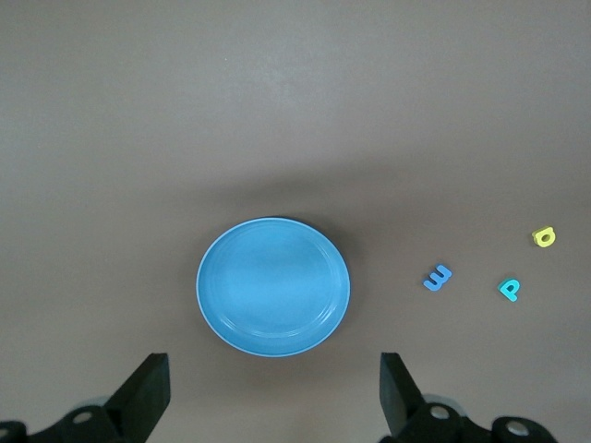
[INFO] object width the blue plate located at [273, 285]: 7.7 in
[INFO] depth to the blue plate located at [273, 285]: 18.9 in
